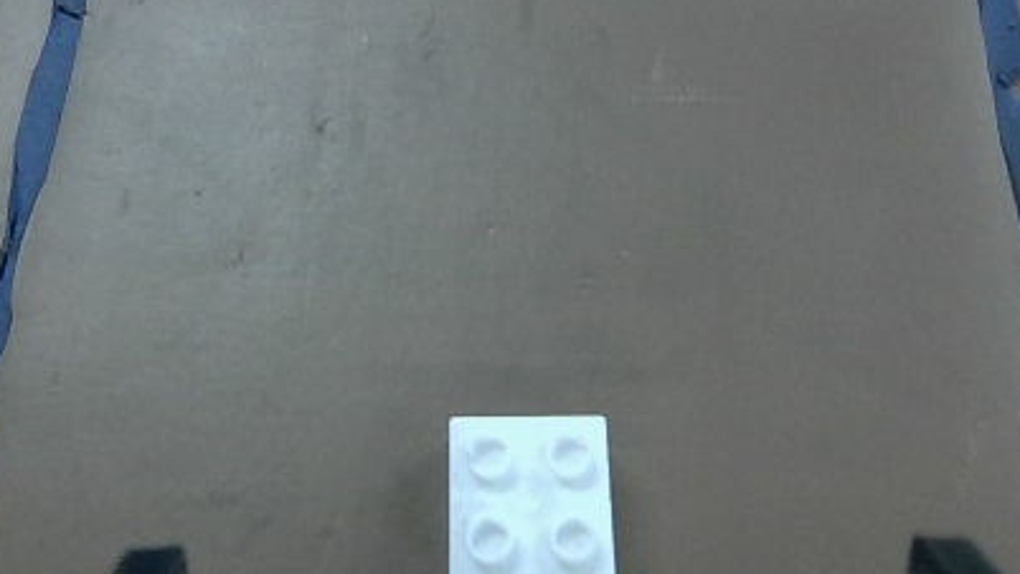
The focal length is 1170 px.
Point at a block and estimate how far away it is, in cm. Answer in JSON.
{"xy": [531, 483], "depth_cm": 22.9}
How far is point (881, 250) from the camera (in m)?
0.271
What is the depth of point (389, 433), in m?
0.256
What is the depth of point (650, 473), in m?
0.250
